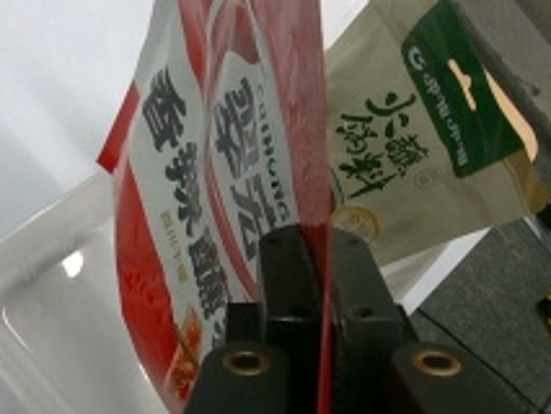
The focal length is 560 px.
* **more distant: the spot at pixel column 53, row 399 or the spot at pixel column 40, row 68:** The spot at pixel column 40, row 68
* **more distant: the spot at pixel column 73, row 309 or the spot at pixel column 109, row 97:** The spot at pixel column 109, row 97
* **measured distance the spot at pixel column 109, row 97 to the spot at pixel column 40, row 68:** 0.044 m
* **straight-line distance the spot at pixel column 53, row 399 to the spot at pixel column 21, row 122:** 0.158 m
* **depth of the spot at pixel column 65, row 221:** 0.315 m
